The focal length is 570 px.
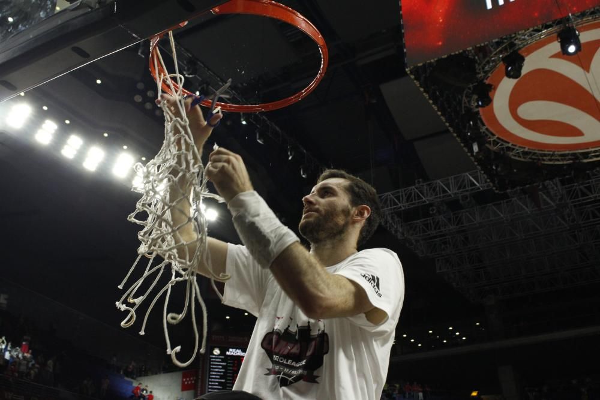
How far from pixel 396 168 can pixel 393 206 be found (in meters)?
1.24

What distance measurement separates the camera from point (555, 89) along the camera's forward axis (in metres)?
6.11

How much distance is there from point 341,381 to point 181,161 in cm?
92

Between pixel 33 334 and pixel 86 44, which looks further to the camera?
pixel 33 334

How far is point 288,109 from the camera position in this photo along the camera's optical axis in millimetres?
10500

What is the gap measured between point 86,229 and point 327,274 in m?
11.4

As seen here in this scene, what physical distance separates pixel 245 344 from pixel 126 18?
13.6m

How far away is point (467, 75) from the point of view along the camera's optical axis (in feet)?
19.5

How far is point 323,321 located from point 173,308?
13997mm

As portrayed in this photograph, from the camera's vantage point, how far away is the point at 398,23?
8.27 meters

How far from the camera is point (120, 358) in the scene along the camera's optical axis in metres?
14.4

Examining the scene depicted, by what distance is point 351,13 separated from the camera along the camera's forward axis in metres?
8.02

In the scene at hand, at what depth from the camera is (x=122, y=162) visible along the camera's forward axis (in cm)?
1029

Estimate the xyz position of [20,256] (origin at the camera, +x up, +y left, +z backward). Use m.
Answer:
(-1.24, 6.14, -12.56)

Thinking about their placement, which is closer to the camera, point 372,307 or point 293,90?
point 372,307

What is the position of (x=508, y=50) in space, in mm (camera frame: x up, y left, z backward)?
(1485, -2065, -5660)

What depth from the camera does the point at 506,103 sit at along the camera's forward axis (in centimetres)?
645

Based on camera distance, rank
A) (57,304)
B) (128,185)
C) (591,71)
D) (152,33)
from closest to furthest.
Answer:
1. (152,33)
2. (591,71)
3. (128,185)
4. (57,304)

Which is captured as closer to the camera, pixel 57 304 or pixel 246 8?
pixel 246 8

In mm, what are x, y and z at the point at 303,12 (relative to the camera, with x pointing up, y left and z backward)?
(2806, -58, -8539)

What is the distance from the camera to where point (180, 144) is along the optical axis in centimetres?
210

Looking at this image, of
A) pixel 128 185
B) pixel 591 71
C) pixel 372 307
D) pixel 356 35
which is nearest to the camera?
pixel 372 307

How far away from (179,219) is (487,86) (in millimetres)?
4893
